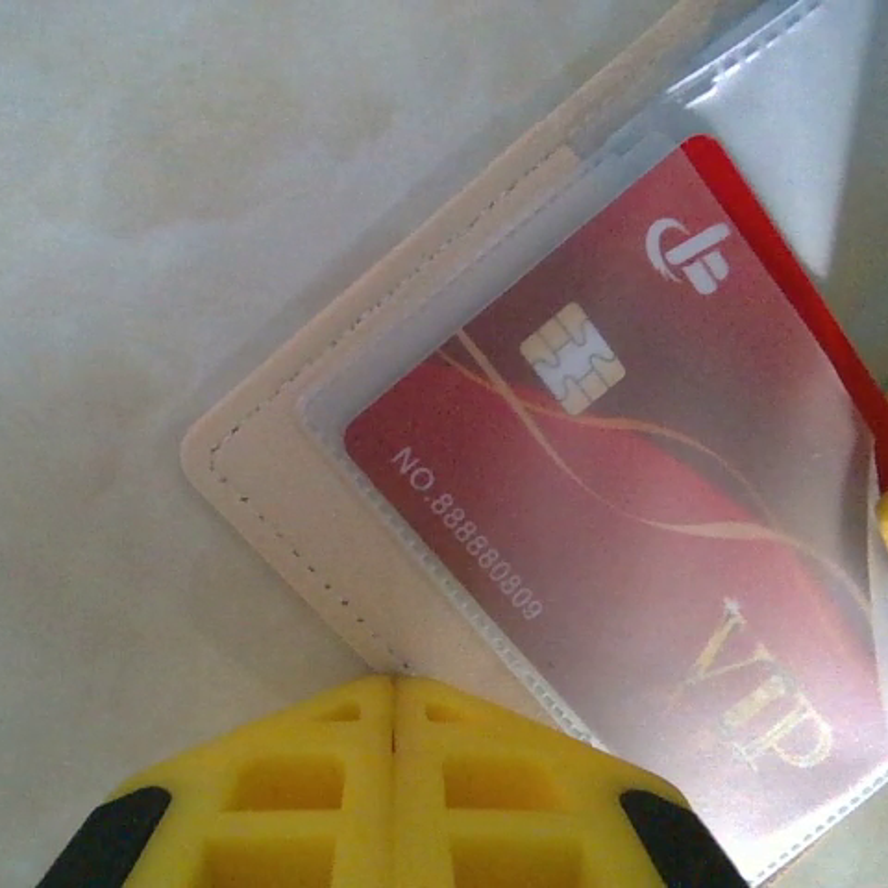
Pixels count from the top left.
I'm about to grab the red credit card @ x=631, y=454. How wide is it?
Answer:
56 millimetres.
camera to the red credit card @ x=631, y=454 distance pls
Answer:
88 millimetres.
